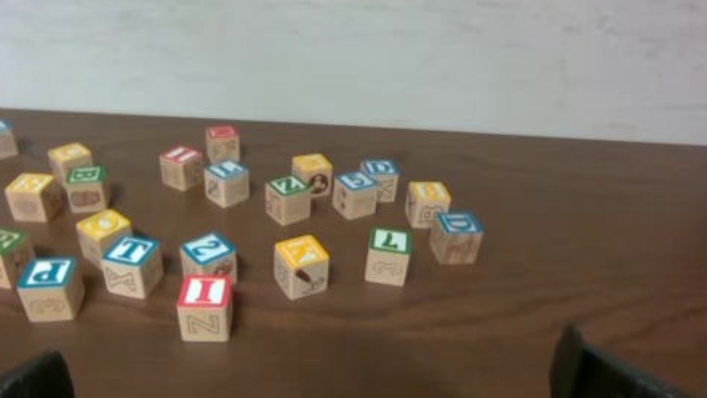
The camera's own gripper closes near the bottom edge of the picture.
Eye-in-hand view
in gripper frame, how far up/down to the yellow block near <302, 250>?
down 9.0 centimeters
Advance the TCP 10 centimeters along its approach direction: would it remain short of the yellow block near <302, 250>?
yep
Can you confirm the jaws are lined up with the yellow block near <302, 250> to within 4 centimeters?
nope
